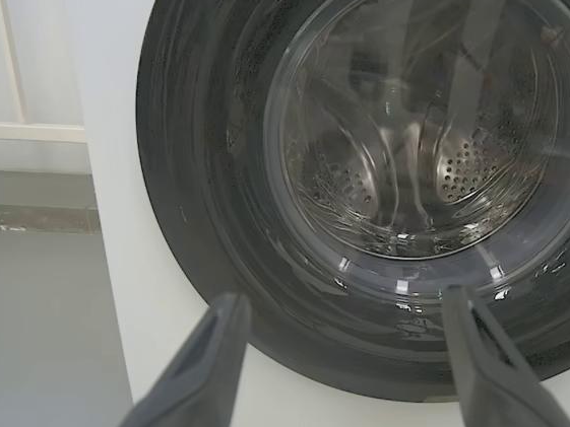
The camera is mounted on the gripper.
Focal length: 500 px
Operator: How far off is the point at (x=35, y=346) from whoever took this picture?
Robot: 89.1 cm, roughly.
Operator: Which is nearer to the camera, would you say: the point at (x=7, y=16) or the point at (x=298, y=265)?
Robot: The point at (x=298, y=265) is in front.
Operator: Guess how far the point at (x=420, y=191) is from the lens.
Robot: The camera is 46.0 cm from the point at (x=420, y=191).
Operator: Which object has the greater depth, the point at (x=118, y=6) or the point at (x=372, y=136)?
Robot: The point at (x=372, y=136), it's more distant.
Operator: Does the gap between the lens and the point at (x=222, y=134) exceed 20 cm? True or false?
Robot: true
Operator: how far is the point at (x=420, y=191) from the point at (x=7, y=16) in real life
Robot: Around 99.5 cm.
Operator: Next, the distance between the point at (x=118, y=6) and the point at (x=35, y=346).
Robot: About 69.5 cm.
